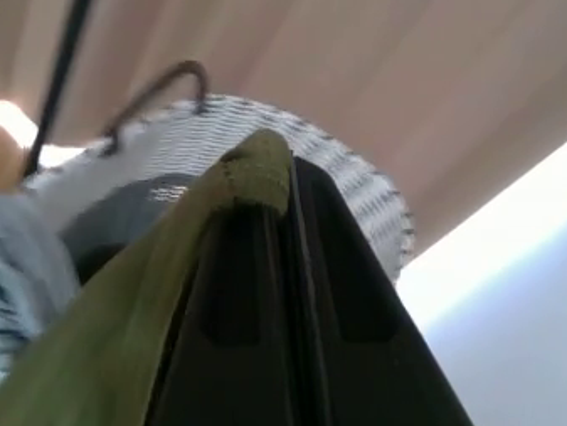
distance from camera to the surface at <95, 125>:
39.9 inches
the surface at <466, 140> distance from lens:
40.3 inches
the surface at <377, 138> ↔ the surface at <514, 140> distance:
9.0 inches
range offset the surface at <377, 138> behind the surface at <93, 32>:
5.7 inches
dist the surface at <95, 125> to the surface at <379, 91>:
20.8 inches
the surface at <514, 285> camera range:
36.0 inches
